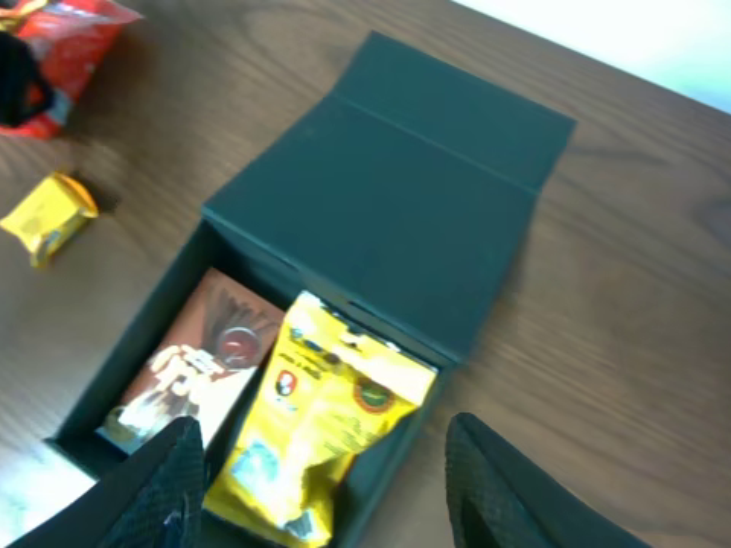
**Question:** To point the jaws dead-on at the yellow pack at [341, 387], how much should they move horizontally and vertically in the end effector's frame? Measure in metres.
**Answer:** Right by 0.015 m, down by 0.139 m

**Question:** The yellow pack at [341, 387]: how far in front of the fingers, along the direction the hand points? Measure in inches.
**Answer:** 7.9 in

